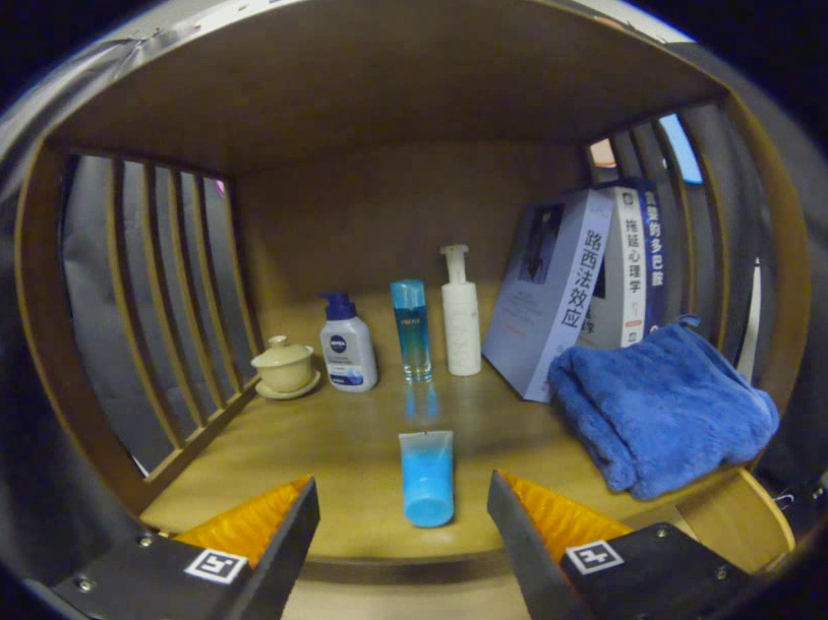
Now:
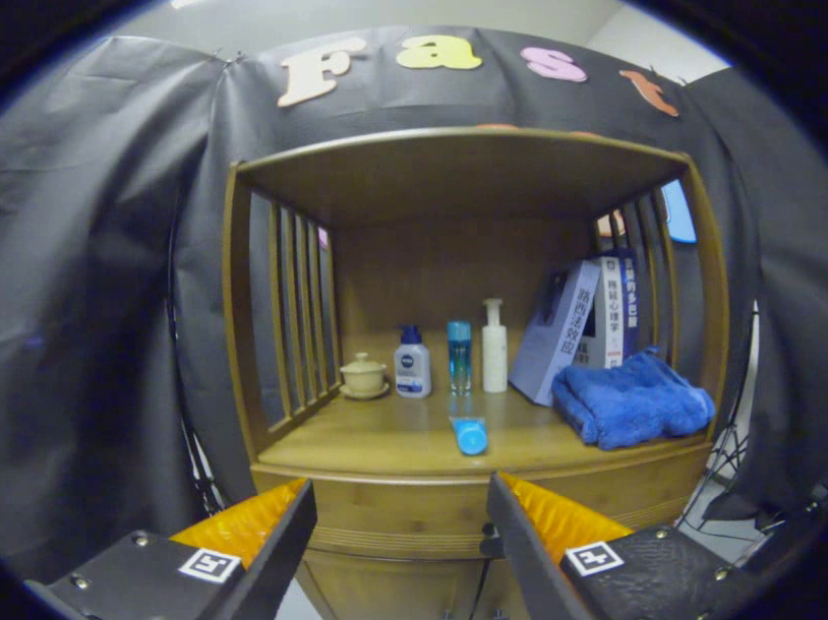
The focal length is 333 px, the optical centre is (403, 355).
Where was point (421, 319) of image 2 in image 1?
[357, 280]
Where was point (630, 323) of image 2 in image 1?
[654, 281]
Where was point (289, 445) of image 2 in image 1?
[177, 497]
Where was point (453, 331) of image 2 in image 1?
[399, 296]
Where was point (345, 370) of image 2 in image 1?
[257, 363]
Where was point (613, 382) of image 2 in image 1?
[646, 378]
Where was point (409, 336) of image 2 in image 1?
[338, 309]
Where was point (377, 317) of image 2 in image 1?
[301, 282]
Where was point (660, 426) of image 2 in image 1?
[719, 459]
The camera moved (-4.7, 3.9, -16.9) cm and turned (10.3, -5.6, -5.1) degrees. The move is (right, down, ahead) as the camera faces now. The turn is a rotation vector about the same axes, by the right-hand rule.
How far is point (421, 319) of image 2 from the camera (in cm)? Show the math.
Match in image 1: (357, 280)
Lens distortion: too large to triangulate
Depth: about 64.5 cm
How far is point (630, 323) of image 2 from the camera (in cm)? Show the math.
Match in image 1: (654, 281)
Lens distortion: too large to triangulate
Depth: about 43.2 cm
